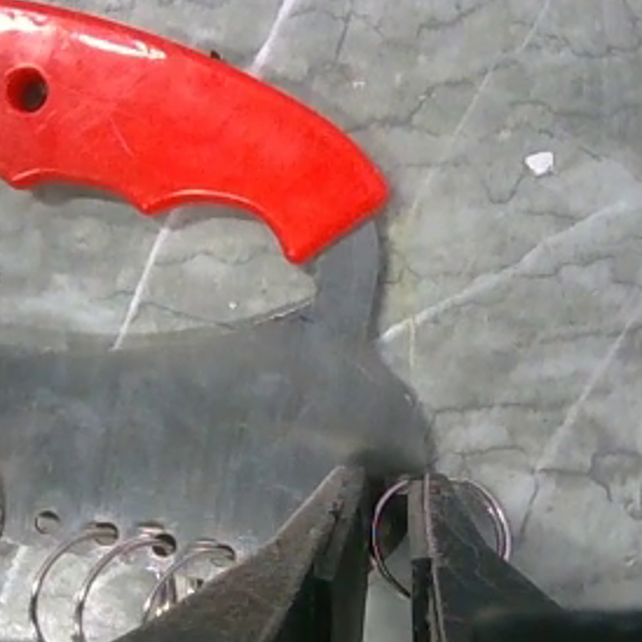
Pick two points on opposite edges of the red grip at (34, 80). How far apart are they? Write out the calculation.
Real size ≈ 2.9 cm
Edges: (12, 184), (50, 8)
Size in the image = √((50 - 12)² + (184 - 8)²) = 180 px
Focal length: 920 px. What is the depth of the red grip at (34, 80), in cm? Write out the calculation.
Distance from the camera = focal length · real size / size in the image = 920 · 2.9 / 180 = 14.8 cm
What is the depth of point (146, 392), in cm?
15.7
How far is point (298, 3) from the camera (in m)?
0.15
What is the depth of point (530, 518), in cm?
15.8
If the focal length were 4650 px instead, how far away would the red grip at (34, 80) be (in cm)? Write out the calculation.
Distance from the camera = focal length · real size / size in the image = 4650 · 2.9 / 180 = 74.9 cm
